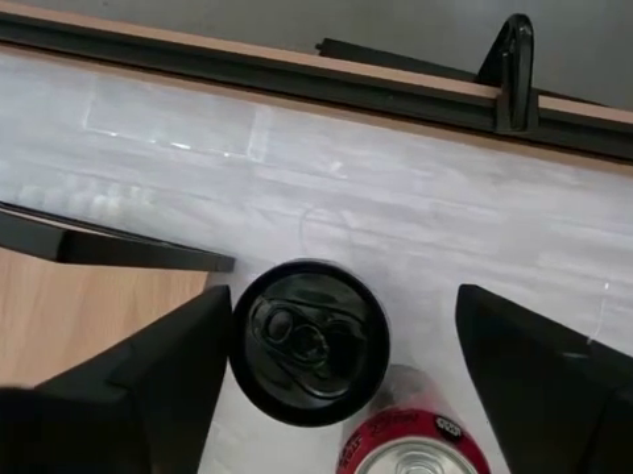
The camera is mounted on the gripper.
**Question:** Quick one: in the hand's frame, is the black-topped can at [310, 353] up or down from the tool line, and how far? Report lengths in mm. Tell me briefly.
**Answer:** Shift 30 millimetres down.

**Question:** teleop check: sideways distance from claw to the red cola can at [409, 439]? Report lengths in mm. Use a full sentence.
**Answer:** Laterally, the red cola can at [409, 439] lies away from the gripper tips by 30 millimetres to the right.

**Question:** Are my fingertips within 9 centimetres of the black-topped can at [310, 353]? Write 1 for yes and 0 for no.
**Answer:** 1

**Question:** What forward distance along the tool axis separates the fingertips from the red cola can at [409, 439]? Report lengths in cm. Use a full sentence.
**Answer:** Looking down the gripper's axis, the fingertips are behind the red cola can at [409, 439] by 3.6 centimetres.

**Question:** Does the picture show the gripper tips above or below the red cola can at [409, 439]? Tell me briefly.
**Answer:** The gripper tips appear above the red cola can at [409, 439] in the picture.

